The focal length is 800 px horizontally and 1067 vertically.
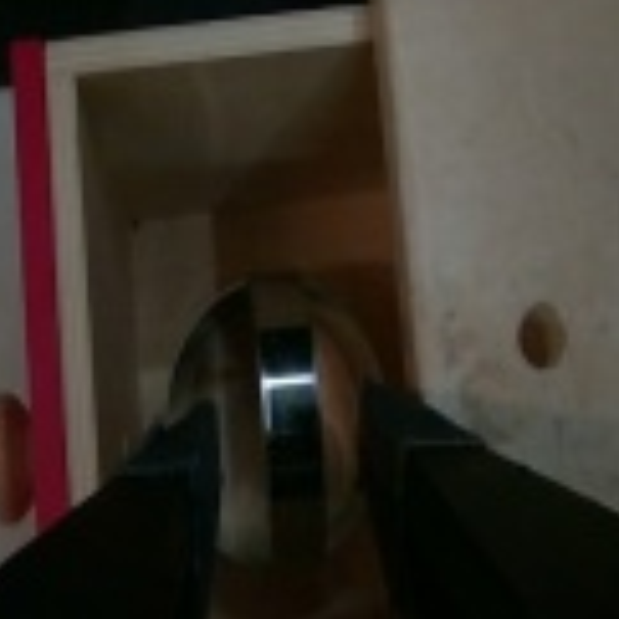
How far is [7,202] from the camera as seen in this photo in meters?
0.248

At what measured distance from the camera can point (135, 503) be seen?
0.325 feet

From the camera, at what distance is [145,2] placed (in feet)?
0.886

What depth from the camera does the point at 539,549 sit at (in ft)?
0.289

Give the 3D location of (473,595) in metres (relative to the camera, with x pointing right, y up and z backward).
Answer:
(0.019, -0.025, -0.095)

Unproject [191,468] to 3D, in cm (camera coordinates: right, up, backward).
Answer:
(-1.7, -1.7, -11.1)

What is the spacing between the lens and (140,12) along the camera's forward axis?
26.9 cm

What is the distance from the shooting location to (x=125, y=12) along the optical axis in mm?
269

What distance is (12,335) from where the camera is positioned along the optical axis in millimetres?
242

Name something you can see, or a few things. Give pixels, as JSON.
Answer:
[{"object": "round metal cutter", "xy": [263, 396]}]

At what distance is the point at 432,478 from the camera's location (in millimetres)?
106
